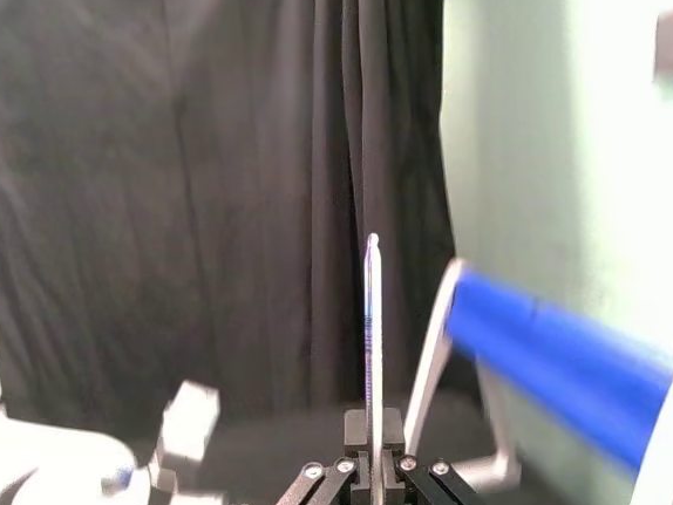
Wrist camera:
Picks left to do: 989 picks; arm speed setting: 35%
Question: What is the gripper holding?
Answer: A thin, upright, pen-like stick.

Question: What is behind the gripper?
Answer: A dark curtain hangs behind the gripper.

Question: Is the blue bar near column 551, row 355 located more distant from the camera compared to the spot at pixel column 222, row 478?
Answer: no

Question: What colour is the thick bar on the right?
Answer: Blue.

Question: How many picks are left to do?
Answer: 989 picks

